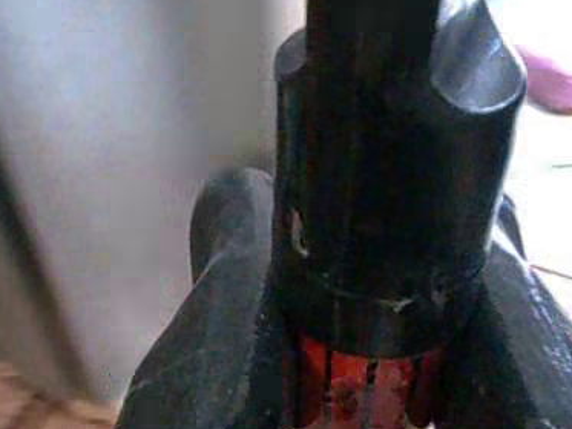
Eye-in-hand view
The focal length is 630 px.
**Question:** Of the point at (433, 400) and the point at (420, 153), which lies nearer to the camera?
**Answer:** the point at (420, 153)

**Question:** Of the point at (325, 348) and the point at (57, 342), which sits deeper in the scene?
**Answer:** the point at (57, 342)

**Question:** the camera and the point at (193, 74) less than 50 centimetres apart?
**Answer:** no

